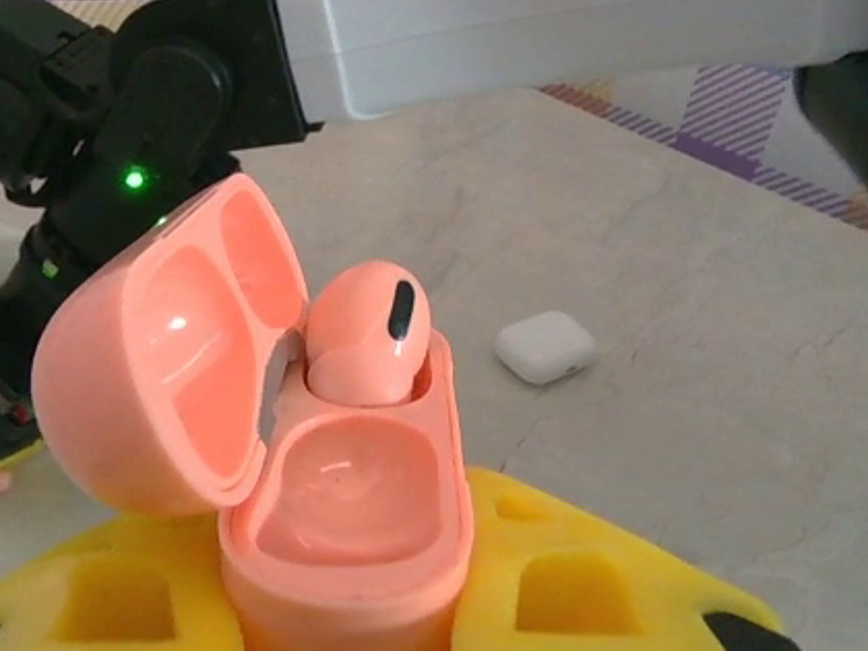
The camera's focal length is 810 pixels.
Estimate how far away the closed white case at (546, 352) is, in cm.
51.2
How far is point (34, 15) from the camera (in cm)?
31.3
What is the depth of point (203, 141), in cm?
27.3
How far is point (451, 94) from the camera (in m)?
0.27
